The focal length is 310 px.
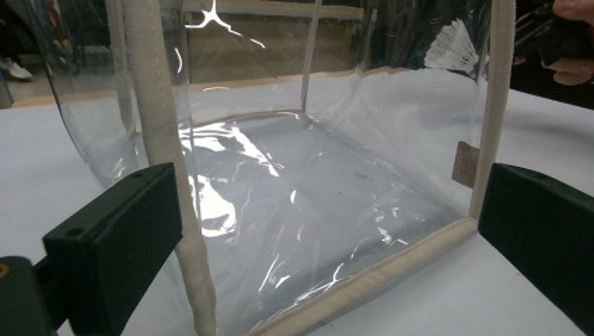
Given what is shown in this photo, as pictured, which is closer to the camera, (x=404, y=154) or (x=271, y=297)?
(x=271, y=297)

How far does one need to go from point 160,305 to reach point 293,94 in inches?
14.70

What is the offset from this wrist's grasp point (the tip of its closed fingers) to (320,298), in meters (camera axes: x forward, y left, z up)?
(0.042, -0.002, -0.064)

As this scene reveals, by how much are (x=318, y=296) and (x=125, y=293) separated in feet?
0.364

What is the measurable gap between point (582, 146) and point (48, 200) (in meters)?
0.576

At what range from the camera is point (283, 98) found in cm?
45.3

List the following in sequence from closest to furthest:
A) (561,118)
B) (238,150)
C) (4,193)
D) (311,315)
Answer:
(311,315) → (4,193) → (238,150) → (561,118)

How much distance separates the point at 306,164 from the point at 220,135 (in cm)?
10.3

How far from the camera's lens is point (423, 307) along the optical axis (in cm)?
16.4

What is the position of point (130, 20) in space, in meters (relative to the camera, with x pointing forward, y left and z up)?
(0.079, 0.044, 0.039)

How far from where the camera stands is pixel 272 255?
0.627ft

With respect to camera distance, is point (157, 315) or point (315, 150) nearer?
point (157, 315)

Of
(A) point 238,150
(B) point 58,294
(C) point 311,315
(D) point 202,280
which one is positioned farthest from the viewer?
(A) point 238,150

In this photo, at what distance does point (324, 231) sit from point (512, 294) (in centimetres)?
11.7

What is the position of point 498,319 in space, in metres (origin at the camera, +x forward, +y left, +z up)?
(0.161, -0.107, -0.081)

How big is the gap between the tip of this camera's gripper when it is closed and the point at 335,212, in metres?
0.126

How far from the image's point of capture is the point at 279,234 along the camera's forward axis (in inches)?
8.13

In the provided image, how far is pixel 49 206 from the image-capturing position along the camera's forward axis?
0.212 meters

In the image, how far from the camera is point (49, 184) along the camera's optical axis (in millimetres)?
234

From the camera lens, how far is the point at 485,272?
189 millimetres

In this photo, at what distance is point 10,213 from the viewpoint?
20.4 centimetres

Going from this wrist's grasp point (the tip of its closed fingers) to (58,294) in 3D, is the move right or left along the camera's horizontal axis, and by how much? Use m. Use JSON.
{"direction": "left", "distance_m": 0.051}

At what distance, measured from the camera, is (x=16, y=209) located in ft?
0.681

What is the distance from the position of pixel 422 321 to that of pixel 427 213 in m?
0.103

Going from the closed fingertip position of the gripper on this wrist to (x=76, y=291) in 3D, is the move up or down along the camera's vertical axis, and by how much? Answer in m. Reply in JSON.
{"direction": "down", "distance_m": 0.020}

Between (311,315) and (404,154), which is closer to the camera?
(311,315)

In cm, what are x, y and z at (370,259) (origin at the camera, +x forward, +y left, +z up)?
(19.6, -4.7, -5.9)
